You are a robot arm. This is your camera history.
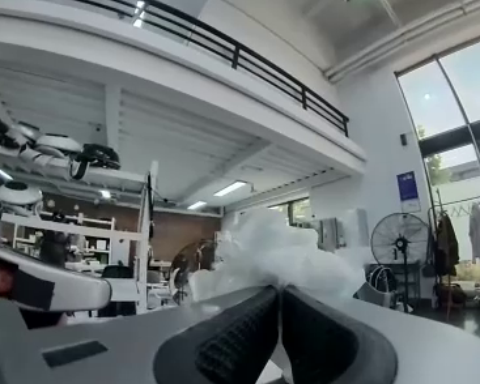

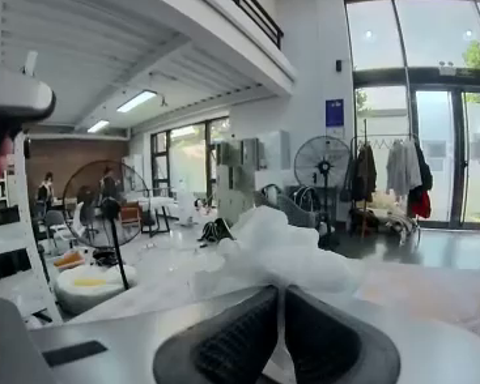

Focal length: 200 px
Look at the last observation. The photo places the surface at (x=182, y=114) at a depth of 4.75 m.
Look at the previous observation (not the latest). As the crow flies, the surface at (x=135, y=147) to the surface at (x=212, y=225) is 4.65 m.
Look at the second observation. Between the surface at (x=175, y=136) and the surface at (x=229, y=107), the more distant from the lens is the surface at (x=175, y=136).
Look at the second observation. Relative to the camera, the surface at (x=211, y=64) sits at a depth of 2.69 m.
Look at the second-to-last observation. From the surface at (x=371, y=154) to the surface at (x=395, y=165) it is 0.51 m.
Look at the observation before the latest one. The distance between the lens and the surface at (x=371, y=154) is 3.08 m.
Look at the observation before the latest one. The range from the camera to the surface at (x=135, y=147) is 3.22 m.
